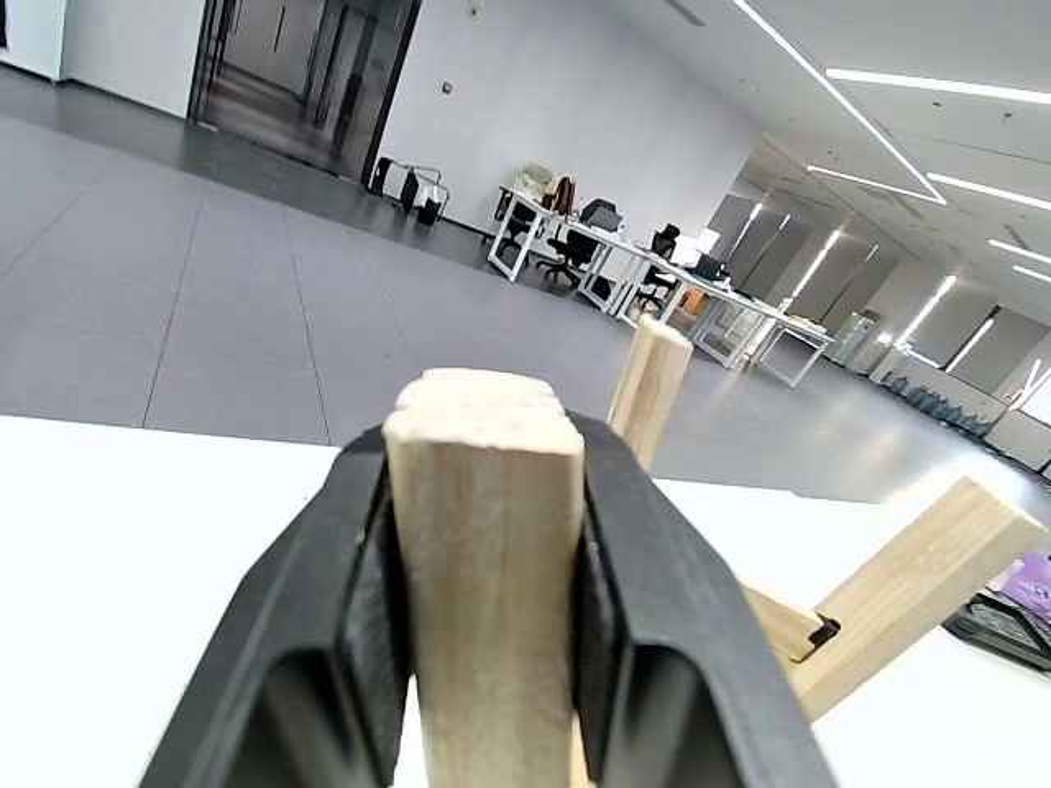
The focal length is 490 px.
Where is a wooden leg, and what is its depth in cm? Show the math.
Position in the image: (483, 444)
Endpoints: (406, 579), (572, 579)
Size in pixels = 572 − 406 = 166 px
True size ≈ 2.2 cm
Distance from the camera = focal length × true size / size in pixels = 490 × 2.2 / 166 = 6.5 cm
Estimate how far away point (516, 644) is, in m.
0.068
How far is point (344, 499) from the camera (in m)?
0.064
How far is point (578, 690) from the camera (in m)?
0.070
